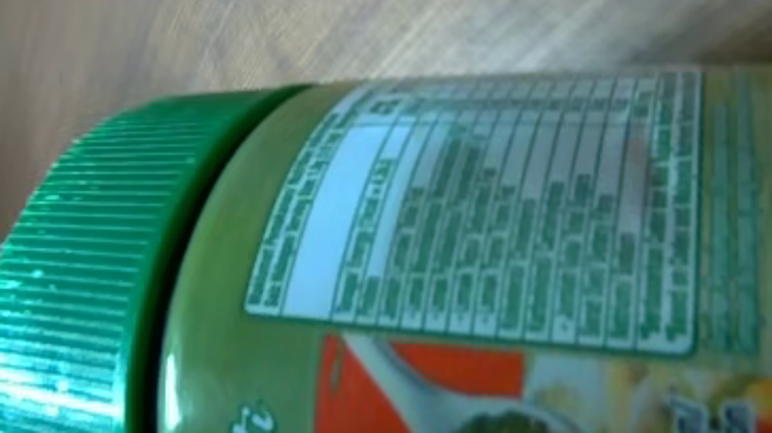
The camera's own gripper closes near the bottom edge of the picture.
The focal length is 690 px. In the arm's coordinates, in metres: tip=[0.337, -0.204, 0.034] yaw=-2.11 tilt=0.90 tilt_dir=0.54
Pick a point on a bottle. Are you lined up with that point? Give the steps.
Bottle: at (482, 319)
Going straight down, the gripper lands at: (460, 427)
Offset right in the picture ~ 0.026 m
Offset up in the picture ~ 0.025 m
Picture right, in the arm's axes = (cos(yaw), sin(yaw)) = (cos(-2.11), sin(-2.11)) = (-0.513, -0.858)
Picture up, in the arm's axes = (-sin(yaw), cos(yaw)) = (0.858, -0.513)
Move = offset right * picture right + offset up * picture up = 0.026 * (-0.513, -0.858) + 0.025 * (0.858, -0.513) = (0.008, -0.035) m
Goal = tip + move = (0.337, -0.204) + (0.008, -0.035) = (0.345, -0.239) m
Distance to move = sqrt(0.008**2 + (-0.035)**2) = 0.036 m
Lined up (within 0.02 m)? 0.036 >= 0.02, so no
